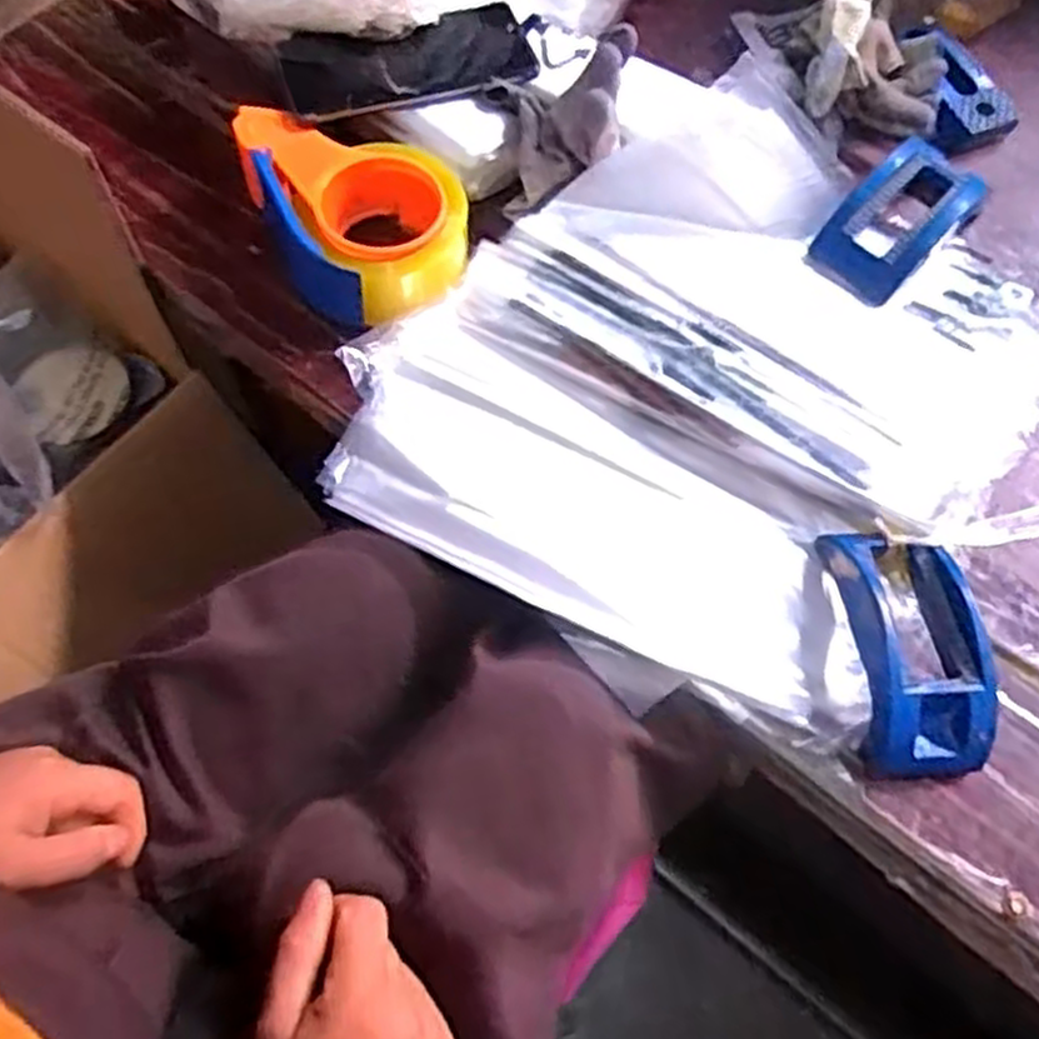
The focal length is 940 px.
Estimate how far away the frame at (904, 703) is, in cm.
48.6
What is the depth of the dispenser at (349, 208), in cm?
59.6
